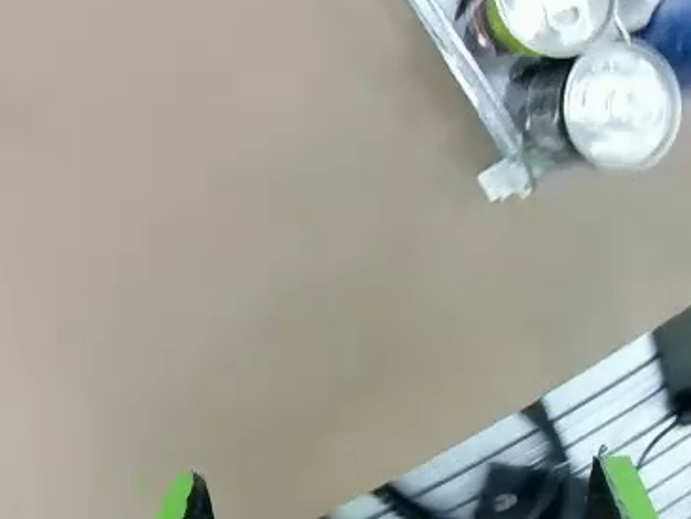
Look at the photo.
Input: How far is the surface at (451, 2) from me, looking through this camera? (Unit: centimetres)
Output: 36.3 cm.
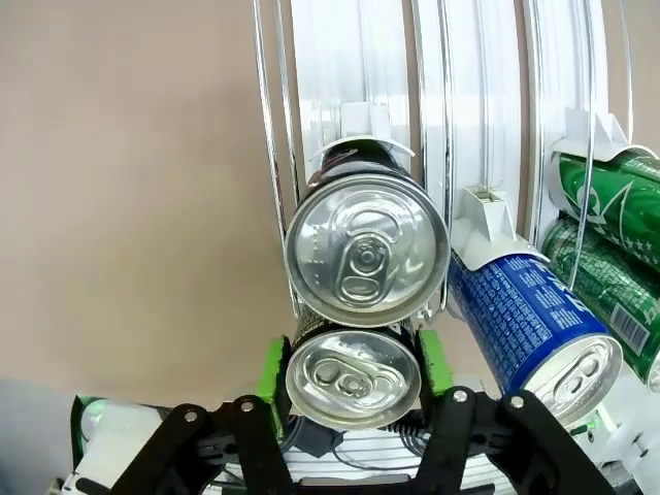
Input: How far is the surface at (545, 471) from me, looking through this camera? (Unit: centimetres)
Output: 7.2 cm.
